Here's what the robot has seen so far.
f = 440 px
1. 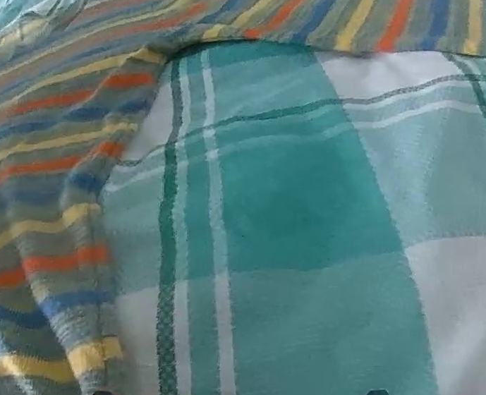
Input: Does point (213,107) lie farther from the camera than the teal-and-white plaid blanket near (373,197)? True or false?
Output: true
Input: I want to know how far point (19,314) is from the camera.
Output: Approximately 17.2 cm.
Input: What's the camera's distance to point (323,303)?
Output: Somewhere near 15.8 cm.
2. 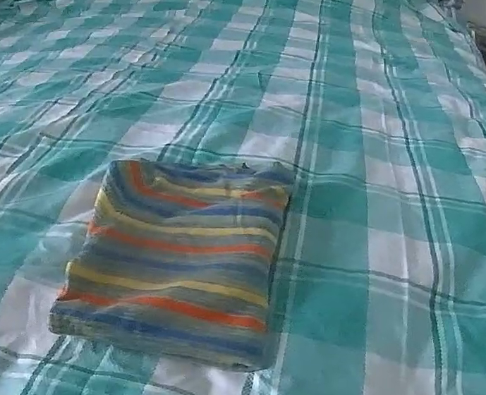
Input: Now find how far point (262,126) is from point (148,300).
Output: approx 37.6 cm
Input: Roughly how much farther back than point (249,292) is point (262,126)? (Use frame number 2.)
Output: The gap is 27.9 cm.
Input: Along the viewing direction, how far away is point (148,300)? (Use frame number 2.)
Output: Depth: 36.2 cm.
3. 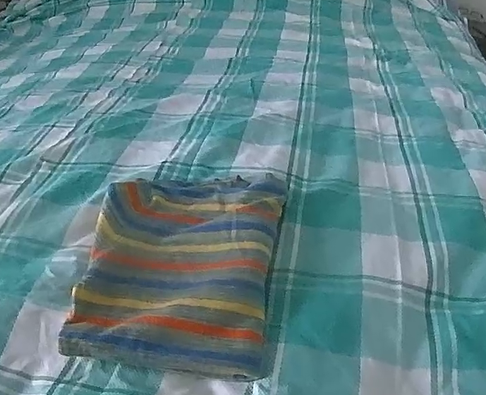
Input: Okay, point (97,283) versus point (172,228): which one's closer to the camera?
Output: Point (97,283) sits closer.
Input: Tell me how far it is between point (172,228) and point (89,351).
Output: Roughly 17.4 cm.
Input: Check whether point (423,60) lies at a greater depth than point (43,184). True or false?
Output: true
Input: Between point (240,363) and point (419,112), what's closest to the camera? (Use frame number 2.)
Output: Point (240,363) is nearer.
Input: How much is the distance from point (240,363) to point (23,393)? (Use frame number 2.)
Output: approx 18.7 cm
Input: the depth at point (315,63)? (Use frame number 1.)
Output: The depth is 26.1 cm.
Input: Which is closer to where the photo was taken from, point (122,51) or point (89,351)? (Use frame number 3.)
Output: Point (89,351) is closer to the camera.
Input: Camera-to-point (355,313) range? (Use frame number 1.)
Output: Its depth is about 15.3 cm.
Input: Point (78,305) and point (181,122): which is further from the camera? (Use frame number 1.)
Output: It would be point (181,122).
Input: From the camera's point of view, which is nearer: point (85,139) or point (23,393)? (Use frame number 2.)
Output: That's point (23,393).
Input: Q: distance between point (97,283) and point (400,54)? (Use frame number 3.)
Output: It comes to 100.0 cm.
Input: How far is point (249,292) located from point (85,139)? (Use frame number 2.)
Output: It's about 37.0 cm.
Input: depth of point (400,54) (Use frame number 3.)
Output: That's 107.7 cm.
